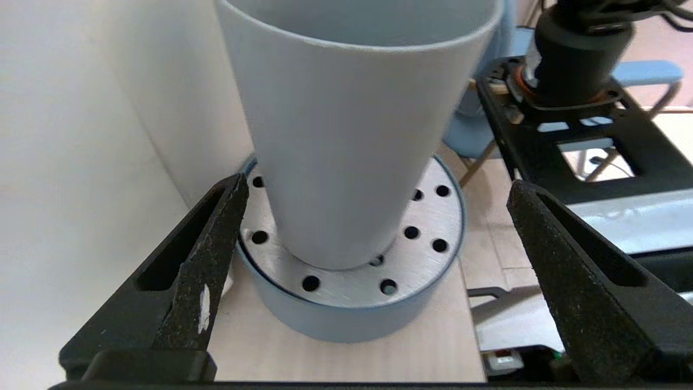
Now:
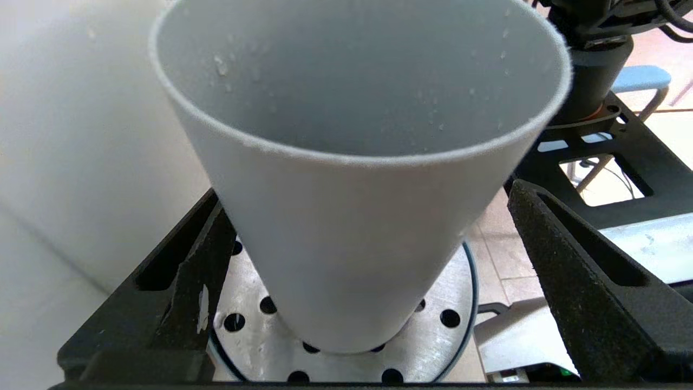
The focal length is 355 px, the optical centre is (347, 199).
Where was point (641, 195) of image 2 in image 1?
[632, 175]
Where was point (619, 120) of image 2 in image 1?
[619, 105]
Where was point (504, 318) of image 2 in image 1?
[503, 301]
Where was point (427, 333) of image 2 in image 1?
[419, 254]
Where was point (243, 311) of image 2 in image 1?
[267, 230]
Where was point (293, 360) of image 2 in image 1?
[307, 268]
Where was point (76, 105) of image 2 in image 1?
[159, 33]
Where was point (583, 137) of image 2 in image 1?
[583, 120]
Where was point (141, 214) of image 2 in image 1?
[194, 132]
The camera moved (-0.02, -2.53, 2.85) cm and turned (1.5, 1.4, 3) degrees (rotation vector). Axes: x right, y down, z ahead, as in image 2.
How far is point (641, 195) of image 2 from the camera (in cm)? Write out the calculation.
Same point in image 1: (632, 175)
Lens distortion: small
Corrected for the turn = (632, 175) rotated by (-1.5, -1.4, -3) degrees = (616, 170)
Shift in x = 616 - 641 = -25 px
Pixels from centre = 616 - 347 = 269 px
Depth = (focal length * move right - pixels from centre * move ahead) / shift = (355 * (-0.02) - 269 * 2.85) / (-25) = (-7.1 - 766.65) / (-25) = -773.75 / (-25) = 30.9 cm
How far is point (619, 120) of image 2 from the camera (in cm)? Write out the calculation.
Same point in image 1: (619, 105)
Lens distortion: small
Corrected for the turn = (619, 105) rotated by (-1.5, -1.4, -3) degrees = (599, 103)
Shift in x = 599 - 619 = -20 px
Pixels from centre = 599 - 347 = 252 px
Depth = (focal length * move right - pixels from centre * move ahead) / shift = (355 * (-0.02) - 252 * 2.85) / (-20) = (-7.1 - 718.2) / (-20) = -725.3 / (-20) = 36.3 cm
